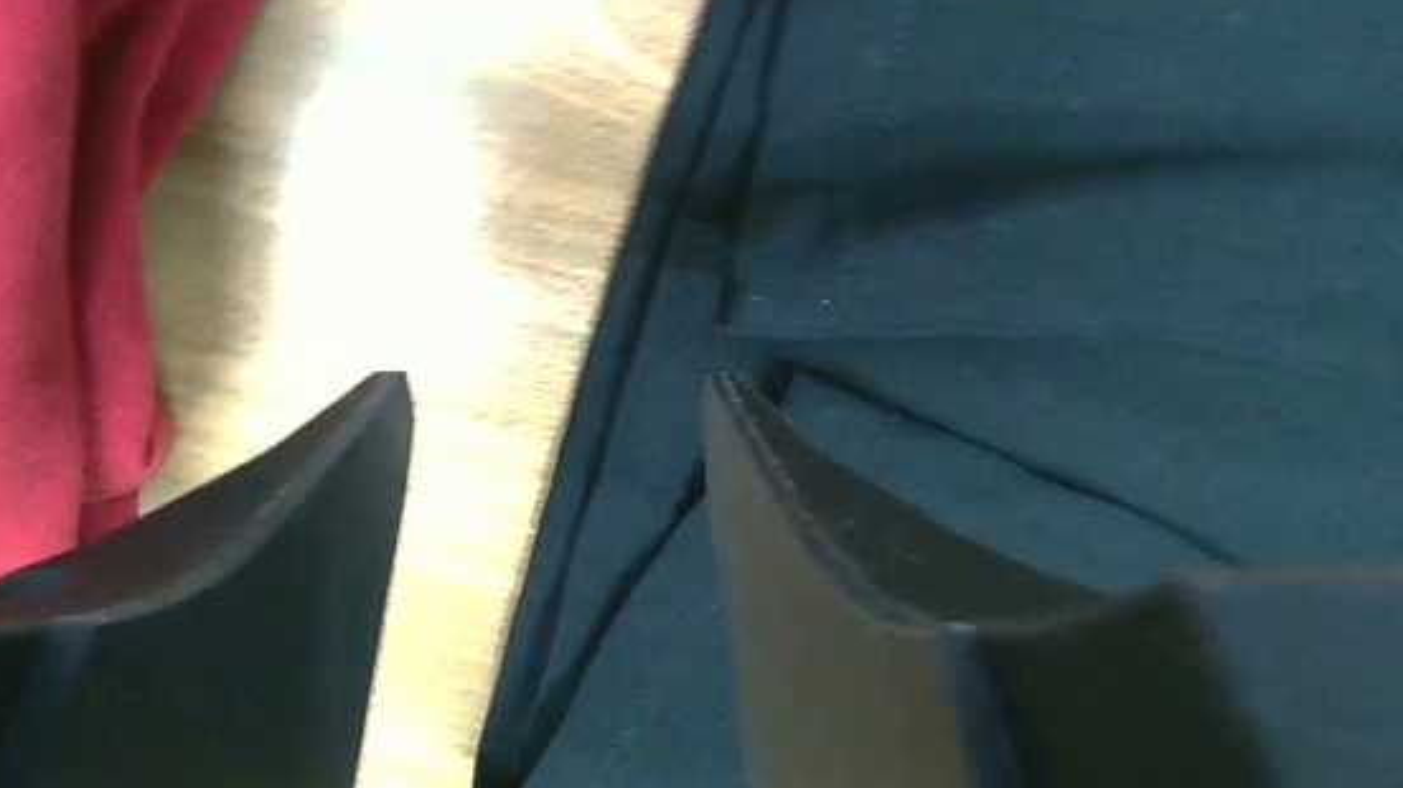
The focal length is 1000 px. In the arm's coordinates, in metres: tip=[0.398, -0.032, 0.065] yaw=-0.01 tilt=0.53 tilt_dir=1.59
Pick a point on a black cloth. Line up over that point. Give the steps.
Black cloth: pixel (1028, 171)
Going straight down, the gripper lands at: (569, 281)
Gap right in the image ≈ 0.084 m
Gap up in the image ≈ 0.023 m
Image right, in the arm's axes = (cos(yaw), sin(yaw)) = (cos(-0.01), sin(-0.01)) = (1.000, -0.010)
Image up, in the arm's axes = (-sin(yaw), cos(yaw)) = (0.010, 1.000)
Move = gap right * image right + gap up * image up = 0.084 * (1.000, -0.010) + 0.023 * (0.010, 1.000) = (0.084, 0.022) m
Target = tip + move = (0.398, -0.032) + (0.084, 0.022) = (0.482, -0.010) m
Length of the move = sqrt(0.084^2 + 0.022^2) = 0.087 m
Lined up already (within 0.02 m)? 0.087 >= 0.02, so no
